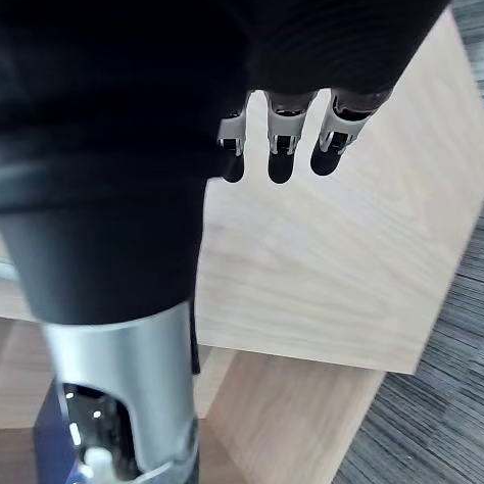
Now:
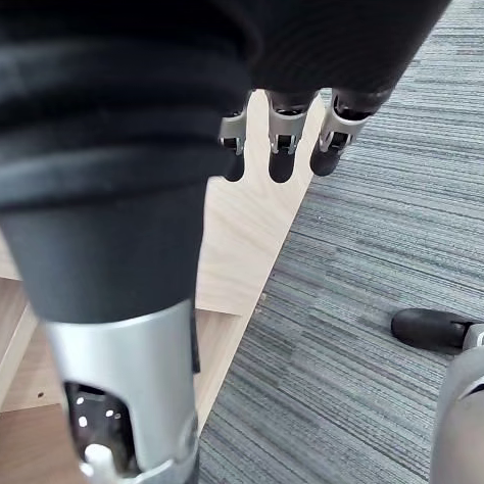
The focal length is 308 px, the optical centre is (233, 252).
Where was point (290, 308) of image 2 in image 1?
[443, 359]
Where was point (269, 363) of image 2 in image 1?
[414, 417]
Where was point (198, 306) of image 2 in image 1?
[340, 348]
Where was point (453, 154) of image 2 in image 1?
out of view
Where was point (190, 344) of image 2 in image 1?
on the gripper
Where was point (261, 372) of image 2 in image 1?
[405, 425]
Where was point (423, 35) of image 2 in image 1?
on the gripper
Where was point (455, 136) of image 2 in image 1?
out of view
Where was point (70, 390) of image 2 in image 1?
on the gripper
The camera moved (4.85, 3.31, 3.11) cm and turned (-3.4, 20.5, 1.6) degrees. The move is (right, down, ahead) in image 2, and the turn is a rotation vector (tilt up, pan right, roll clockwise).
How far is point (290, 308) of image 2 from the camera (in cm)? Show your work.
Match in image 1: (443, 359)
Lens distortion: small
With the camera's turn undone = (443, 359) rotated by (3.4, -20.5, -1.6) degrees = (309, 321)
Shift in x = 309 − 290 = 19 px
Pixels from centre = 309 − 233 = 76 px
Depth = (focal length × move right − pixels from centre × move ahead) / shift = (308 × 4.85 − 76 × 3.11) / 19 = (1493.8 − 236.36) / 19 = 1257.44 / 19 = 66.2 cm
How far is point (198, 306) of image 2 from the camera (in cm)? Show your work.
Match in image 1: (340, 348)
Lens distortion: small
With the camera's turn undone = (340, 348) rotated by (3.4, -20.5, -1.6) degrees = (227, 322)
Shift in x = 227 − 198 = 29 px
Pixels from centre = 227 − 233 = -6 px
Depth = (focal length × move right − pixels from centre × move ahead) / shift = (308 × 4.85 − (-6) × 3.11) / 29 = (1493.8 − (-18.66)) / 29 = 1512.46 / 29 = 52.2 cm
